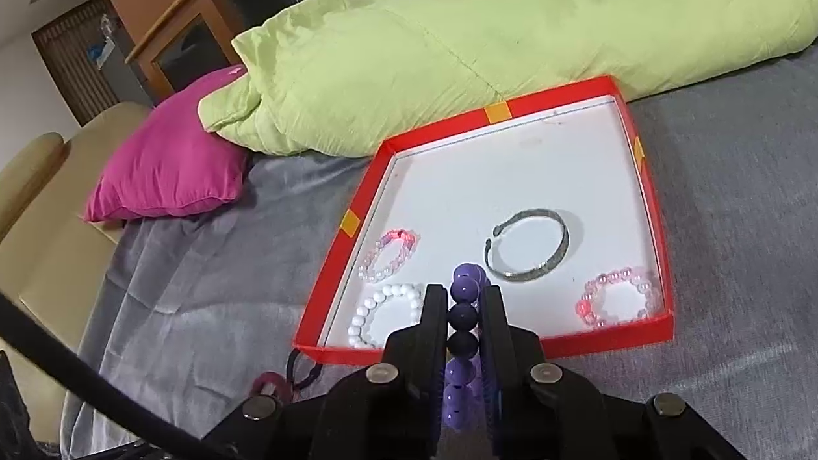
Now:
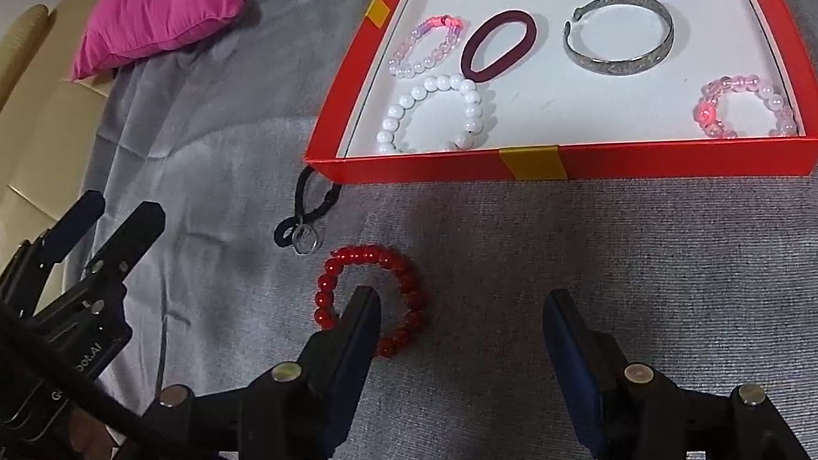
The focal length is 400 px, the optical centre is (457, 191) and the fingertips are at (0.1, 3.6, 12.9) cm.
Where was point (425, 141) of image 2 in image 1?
[383, 335]
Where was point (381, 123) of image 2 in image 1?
[351, 319]
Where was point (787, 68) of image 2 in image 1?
[659, 253]
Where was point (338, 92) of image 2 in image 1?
[320, 291]
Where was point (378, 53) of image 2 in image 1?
[351, 259]
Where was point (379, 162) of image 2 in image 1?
[350, 352]
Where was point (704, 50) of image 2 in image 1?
[594, 247]
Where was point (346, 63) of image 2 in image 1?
[326, 267]
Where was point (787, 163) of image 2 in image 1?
[647, 336]
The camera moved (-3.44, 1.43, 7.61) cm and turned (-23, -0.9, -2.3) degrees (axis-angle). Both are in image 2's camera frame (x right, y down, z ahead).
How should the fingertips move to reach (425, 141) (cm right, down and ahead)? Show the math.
Same point in image 1: (383, 335)
Lens distortion: too large to triangulate
Estimated depth ≈ 22.0 cm
Right of the camera = (x - centre x) · depth / focal length = (425 - 457) · 22.0 / 400 = -1.8 cm
Down from the camera = (y - centre y) · depth / focal length = (141 - 191) · 22.0 / 400 = -2.8 cm
From the fingertips = (right, down, depth) - fingertips = (-1.8, -2.8, 22.0) - (0.1, 3.6, 12.9) = (-1.9, -6.4, 9.1) cm
Between the fingers? no
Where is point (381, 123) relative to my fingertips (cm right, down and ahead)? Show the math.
Same point in image 1: (351, 319)
Lens distortion: too large to triangulate
Estimated depth ≈ 24.4 cm
Right of the camera ≈ -4.8 cm
Down from the camera ≈ -4.3 cm
From the fingertips = (right, down, depth) - fingertips = (-4.8, -4.3, 24.4) - (0.1, 3.6, 12.9) = (-4.9, -7.9, 11.5) cm
Between the fingers? no
